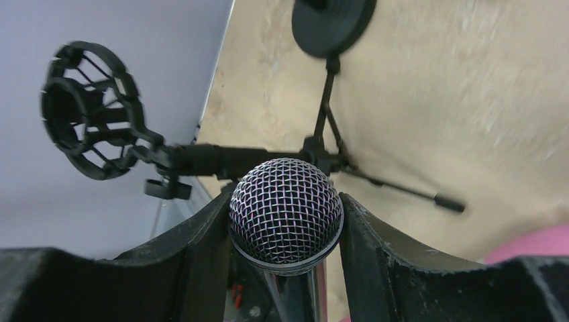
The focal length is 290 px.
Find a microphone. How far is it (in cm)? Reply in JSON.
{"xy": [285, 204], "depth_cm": 11.4}
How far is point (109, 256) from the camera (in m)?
0.68
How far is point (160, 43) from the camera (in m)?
0.50
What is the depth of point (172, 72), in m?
0.54
